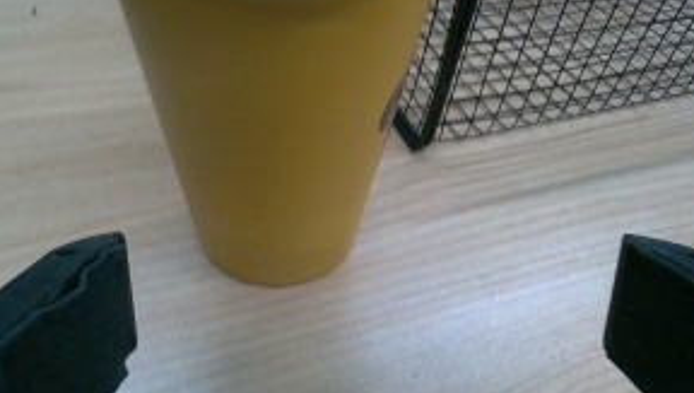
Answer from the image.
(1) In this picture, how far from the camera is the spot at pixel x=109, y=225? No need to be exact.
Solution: 19 centimetres
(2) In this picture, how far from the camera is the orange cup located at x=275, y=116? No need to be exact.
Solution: 12 centimetres
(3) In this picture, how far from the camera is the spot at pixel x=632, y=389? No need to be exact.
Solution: 17 centimetres
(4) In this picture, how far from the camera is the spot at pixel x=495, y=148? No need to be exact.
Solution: 25 centimetres
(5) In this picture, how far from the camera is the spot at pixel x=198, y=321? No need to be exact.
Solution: 17 centimetres
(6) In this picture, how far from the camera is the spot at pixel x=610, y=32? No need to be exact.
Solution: 33 centimetres
